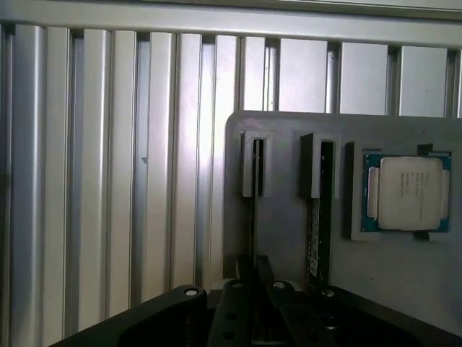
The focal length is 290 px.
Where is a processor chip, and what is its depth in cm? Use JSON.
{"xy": [408, 192], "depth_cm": 16.2}
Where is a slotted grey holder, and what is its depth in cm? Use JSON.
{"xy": [286, 217], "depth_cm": 17.3}
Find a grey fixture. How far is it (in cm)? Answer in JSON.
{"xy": [289, 238], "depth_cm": 17.4}
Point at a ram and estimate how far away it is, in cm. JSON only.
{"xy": [315, 231], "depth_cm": 16.3}
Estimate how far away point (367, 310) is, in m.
0.088
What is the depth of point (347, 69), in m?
0.179
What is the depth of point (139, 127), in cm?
17.7
